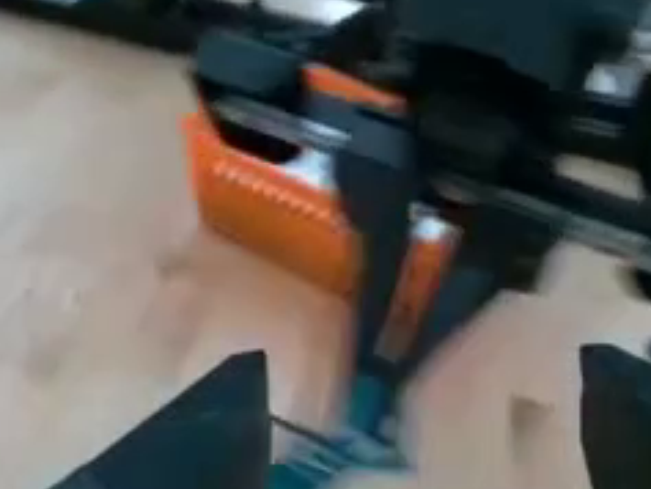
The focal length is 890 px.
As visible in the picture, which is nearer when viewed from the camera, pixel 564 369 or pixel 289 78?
pixel 289 78

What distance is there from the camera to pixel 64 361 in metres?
0.368

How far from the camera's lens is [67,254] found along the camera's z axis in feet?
1.386

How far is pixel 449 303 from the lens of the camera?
26.5cm

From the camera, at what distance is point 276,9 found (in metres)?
0.661

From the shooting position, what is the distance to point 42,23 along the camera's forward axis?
606mm

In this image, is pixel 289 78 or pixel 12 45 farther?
pixel 12 45

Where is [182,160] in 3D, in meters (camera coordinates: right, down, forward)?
(-0.081, -0.048, 0.505)

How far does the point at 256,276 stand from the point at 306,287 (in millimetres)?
25

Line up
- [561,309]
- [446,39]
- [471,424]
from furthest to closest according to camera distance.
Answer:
[561,309], [471,424], [446,39]

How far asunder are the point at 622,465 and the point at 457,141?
17.6cm

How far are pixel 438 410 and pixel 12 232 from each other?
0.217m

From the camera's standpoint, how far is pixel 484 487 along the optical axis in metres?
0.357

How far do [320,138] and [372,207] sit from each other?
30 mm

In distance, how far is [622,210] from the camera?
25.5cm

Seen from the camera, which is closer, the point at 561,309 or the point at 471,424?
the point at 471,424

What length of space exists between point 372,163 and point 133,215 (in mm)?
222

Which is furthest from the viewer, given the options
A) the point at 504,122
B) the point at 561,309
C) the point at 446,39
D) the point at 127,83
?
the point at 127,83

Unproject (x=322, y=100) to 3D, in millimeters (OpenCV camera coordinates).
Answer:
(-1, -47, 287)

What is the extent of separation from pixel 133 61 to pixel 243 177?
20.7cm

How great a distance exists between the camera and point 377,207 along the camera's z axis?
0.268m

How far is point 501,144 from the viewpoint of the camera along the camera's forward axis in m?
0.256

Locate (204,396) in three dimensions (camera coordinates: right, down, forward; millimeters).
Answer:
(-12, 15, 91)
